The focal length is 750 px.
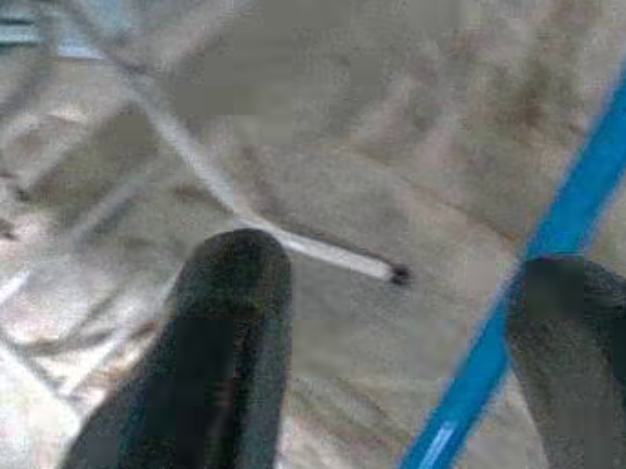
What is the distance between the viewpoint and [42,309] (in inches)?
45.27

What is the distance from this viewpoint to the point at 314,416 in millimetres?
925

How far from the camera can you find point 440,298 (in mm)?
972

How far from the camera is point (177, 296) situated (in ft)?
0.272

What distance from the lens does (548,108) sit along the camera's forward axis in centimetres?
112.7

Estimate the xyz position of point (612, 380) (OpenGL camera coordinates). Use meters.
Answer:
(0.027, -0.013, -0.067)

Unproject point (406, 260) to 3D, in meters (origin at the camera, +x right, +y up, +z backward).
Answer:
(0.128, -0.036, -1.023)

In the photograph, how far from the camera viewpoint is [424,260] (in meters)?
1.014

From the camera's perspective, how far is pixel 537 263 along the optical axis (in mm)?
92

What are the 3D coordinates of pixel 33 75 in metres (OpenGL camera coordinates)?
(-0.311, 0.177, -0.849)

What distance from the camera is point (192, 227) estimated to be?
3.830 feet

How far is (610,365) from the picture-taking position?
0.067m
